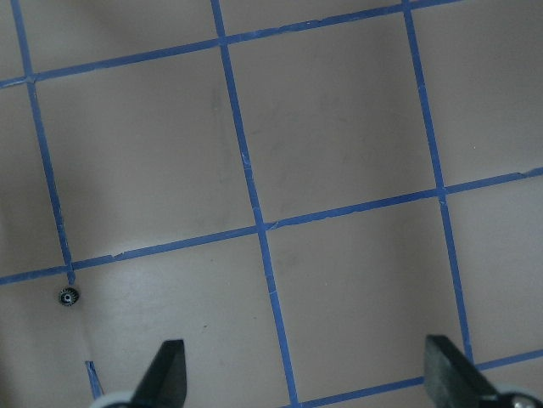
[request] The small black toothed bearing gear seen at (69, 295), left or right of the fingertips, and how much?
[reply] left by 26.9 cm
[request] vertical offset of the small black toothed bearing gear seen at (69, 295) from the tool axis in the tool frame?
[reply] down by 9.3 cm
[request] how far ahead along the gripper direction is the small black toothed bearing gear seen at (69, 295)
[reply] 32.5 cm
